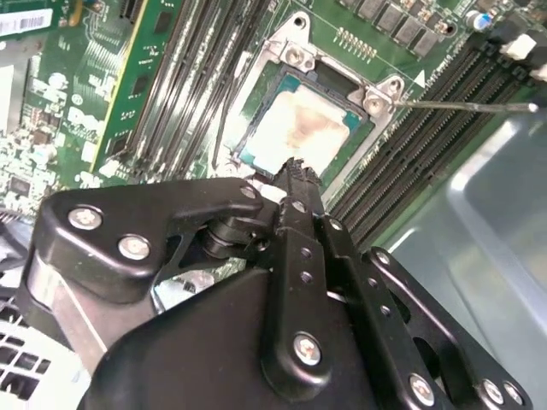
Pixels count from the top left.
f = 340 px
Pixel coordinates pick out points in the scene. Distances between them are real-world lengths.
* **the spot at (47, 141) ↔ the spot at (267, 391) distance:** 19.2 centimetres
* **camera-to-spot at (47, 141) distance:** 18.7 centimetres
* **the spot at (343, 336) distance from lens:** 7.9 centimetres
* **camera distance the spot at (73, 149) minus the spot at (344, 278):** 9.5 centimetres
